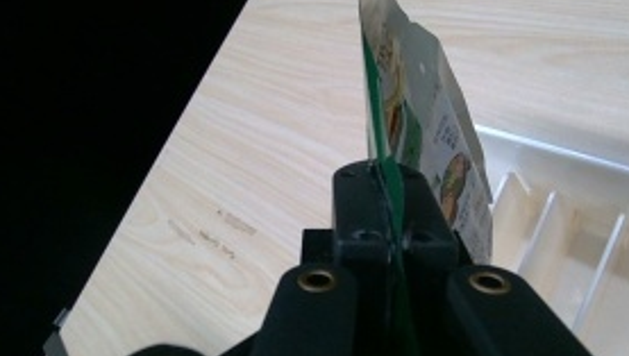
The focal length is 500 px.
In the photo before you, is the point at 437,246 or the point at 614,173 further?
the point at 614,173

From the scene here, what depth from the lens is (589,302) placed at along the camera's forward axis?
249 mm

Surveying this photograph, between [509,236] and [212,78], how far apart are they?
342 mm

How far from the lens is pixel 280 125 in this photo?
0.430 meters

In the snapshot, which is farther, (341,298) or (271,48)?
(271,48)

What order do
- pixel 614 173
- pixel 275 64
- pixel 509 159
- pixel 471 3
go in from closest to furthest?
pixel 614 173, pixel 509 159, pixel 471 3, pixel 275 64

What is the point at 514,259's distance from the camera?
11.13 inches

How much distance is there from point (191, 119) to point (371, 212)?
1.435 ft

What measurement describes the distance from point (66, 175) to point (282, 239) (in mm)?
335

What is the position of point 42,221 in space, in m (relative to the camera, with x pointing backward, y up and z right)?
(-0.579, -0.050, -0.316)

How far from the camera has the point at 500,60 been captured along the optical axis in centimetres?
33.6

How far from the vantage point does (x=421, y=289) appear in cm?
7.7

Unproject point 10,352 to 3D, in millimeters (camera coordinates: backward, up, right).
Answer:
(-583, -203, -353)

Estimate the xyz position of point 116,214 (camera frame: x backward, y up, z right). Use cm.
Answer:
(-61.3, -4.4, -24.3)

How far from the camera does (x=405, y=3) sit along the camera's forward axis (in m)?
0.399

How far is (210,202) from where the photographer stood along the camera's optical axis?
0.444m

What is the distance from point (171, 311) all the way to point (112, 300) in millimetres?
82

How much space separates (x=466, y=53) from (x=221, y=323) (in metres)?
0.278

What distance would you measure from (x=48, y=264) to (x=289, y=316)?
2.018 feet

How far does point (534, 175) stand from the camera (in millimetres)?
236

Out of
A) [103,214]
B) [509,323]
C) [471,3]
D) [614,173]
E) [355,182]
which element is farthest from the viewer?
[103,214]

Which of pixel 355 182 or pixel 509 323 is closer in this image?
pixel 509 323

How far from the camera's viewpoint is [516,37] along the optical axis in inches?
13.23
